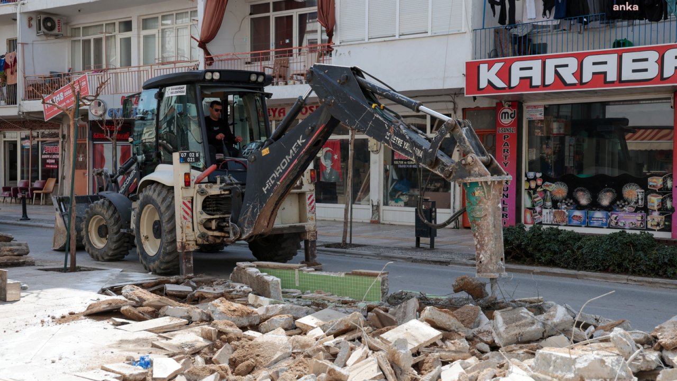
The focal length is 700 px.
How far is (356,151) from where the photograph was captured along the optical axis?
2211cm

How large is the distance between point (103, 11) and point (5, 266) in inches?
774

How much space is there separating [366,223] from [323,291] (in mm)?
13178

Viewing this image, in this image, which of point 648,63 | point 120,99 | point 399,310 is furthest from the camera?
point 120,99

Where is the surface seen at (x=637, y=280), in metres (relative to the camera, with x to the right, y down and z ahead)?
(4.93, 1.48, 11.62)

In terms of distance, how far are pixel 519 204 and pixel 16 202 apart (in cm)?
2292

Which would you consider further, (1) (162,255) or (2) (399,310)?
(1) (162,255)

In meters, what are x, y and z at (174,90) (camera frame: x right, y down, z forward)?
(-2.66, -1.62, 11.39)

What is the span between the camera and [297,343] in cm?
639

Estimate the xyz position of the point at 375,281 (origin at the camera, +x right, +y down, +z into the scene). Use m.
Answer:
(0.43, 1.06, 8.24)

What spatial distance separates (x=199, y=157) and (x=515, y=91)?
340 inches

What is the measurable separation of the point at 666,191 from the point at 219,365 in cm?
1366

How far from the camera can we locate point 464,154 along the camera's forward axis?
22.7 ft

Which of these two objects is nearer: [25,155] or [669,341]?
[669,341]

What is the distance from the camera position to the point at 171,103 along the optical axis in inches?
454

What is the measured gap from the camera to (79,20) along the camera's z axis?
98.1 ft

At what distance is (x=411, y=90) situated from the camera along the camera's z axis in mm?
18906

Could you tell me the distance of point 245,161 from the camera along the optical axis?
11406mm

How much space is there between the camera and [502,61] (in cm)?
1672

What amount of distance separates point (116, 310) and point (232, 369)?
2.77 m

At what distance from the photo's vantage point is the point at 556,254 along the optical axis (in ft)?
42.1

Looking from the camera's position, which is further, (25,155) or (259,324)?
(25,155)

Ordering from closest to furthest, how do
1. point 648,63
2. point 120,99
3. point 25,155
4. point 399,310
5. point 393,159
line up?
point 399,310 → point 648,63 → point 393,159 → point 120,99 → point 25,155
